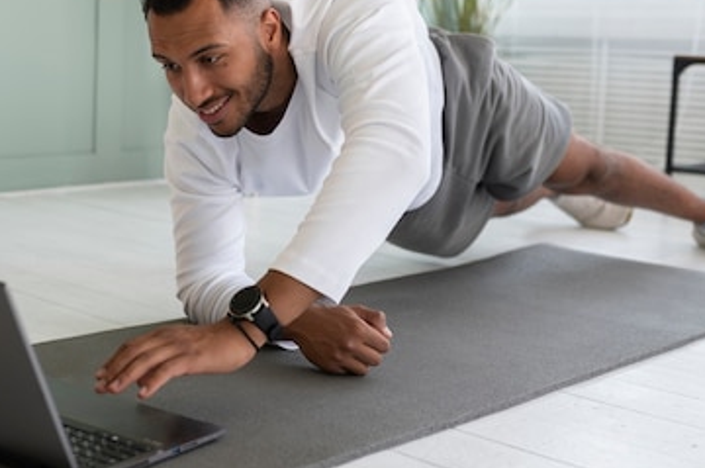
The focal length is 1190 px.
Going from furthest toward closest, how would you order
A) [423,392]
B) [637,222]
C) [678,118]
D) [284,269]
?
[678,118] > [637,222] > [423,392] > [284,269]

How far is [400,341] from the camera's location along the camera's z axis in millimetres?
2092

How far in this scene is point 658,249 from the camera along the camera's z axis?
320 centimetres

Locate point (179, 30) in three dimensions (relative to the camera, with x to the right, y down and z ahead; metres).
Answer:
(-0.24, -0.28, 1.60)

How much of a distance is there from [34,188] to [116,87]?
1.55ft

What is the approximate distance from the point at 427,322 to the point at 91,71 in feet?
7.06

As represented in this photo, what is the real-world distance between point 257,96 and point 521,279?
3.59ft

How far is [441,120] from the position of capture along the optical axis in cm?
225

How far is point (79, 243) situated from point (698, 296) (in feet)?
4.91

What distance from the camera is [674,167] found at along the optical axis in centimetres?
413

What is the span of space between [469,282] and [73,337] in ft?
3.07

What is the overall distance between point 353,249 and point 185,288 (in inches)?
19.9

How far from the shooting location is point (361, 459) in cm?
154

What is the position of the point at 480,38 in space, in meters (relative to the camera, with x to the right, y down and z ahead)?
(0.26, -0.39, 2.39)

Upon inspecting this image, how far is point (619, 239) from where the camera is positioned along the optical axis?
3.34 meters

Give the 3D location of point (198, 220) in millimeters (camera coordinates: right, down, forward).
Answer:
(-252, -22, 1937)

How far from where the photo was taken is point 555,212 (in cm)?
378

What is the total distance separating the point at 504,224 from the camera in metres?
3.50

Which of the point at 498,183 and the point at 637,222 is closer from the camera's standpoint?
the point at 498,183

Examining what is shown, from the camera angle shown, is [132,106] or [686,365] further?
[132,106]

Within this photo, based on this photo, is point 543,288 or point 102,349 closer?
point 102,349

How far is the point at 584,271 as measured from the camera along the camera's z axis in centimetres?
280

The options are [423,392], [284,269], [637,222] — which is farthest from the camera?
[637,222]
